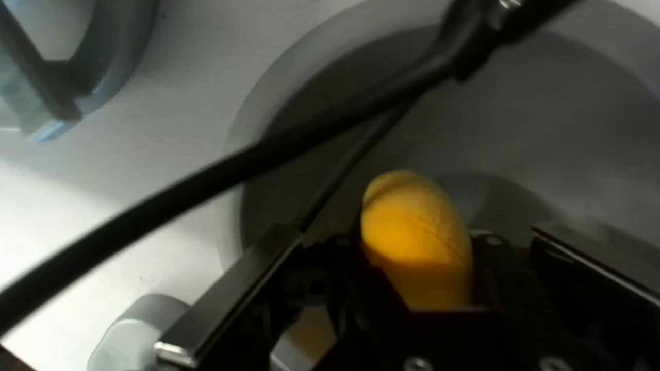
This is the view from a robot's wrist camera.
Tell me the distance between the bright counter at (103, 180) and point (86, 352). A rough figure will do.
91 millimetres
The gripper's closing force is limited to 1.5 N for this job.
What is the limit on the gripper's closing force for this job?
1.5 N
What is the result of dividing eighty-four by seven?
Eighty-four divided by seven is twelve.
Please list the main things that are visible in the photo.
Gripper, yellow-orange object, round grey container, black cable, pale surface
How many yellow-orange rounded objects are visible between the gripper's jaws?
One
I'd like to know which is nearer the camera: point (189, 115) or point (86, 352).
point (189, 115)
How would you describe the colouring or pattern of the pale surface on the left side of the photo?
It is plain and pale, with soft shading across it.
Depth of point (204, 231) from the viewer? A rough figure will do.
149 millimetres
